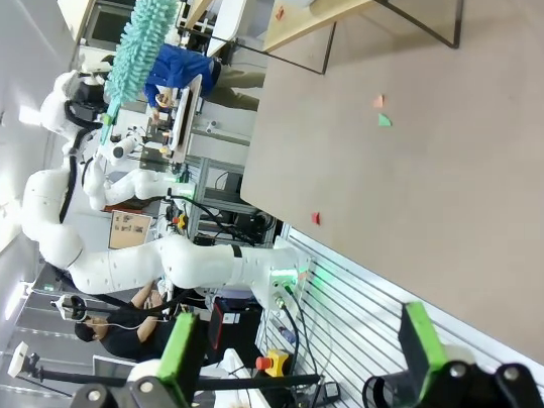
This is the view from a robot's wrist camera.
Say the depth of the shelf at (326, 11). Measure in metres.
0.511
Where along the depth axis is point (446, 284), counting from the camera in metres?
0.438
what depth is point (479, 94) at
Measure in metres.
0.424
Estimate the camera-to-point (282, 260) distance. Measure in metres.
1.048
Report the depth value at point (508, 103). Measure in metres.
0.381
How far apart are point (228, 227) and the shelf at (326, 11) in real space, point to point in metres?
2.302
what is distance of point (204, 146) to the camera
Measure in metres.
3.470
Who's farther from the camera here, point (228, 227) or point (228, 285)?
point (228, 227)
